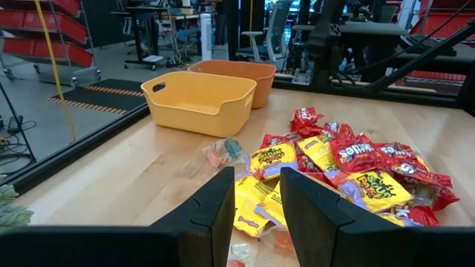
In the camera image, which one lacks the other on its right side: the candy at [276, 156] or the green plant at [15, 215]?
The candy.
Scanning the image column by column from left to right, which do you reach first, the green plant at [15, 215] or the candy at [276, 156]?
The green plant.
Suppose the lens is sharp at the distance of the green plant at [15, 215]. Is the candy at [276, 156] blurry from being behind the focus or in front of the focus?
Behind the focus.
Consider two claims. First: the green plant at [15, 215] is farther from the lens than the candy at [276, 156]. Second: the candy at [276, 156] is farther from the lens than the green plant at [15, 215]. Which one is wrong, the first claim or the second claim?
The first claim.
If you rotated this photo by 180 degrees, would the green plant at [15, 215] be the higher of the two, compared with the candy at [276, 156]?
Yes.
